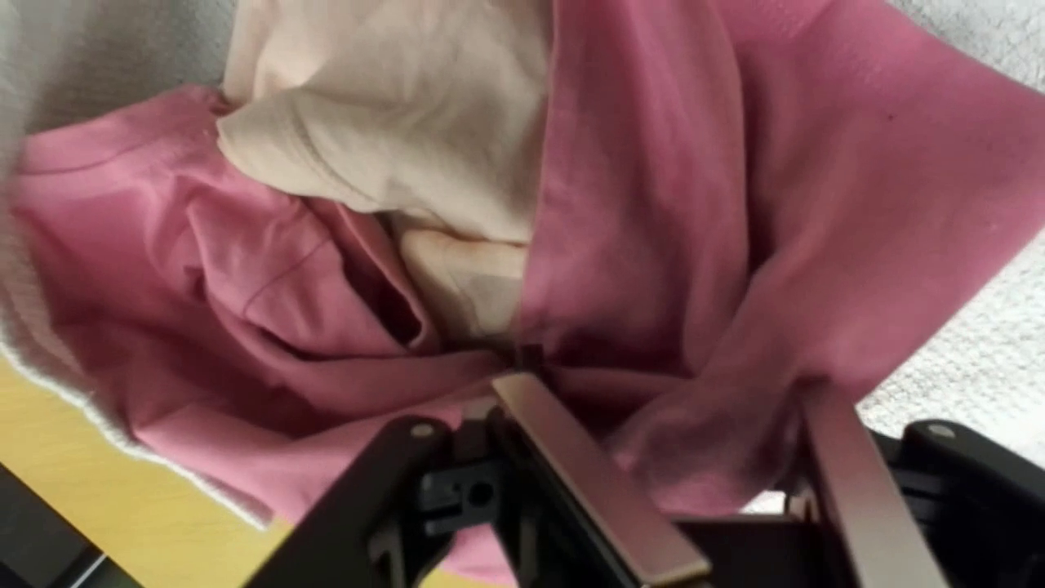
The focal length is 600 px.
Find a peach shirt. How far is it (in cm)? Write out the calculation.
Pixel: (433, 107)
Endpoints: (218, 146), (539, 171)
Span in the image = √((539 - 218)² + (171 - 146)²) = 322 px
Real span ≈ 8.8 cm
Depth = focal length · real span / span in the image = 600 · 8.8 / 322 = 16.4 cm
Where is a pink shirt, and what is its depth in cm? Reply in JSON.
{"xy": [865, 203], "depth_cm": 13.2}
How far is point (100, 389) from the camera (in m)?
0.191
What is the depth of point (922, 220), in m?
0.127
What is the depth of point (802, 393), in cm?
12.9
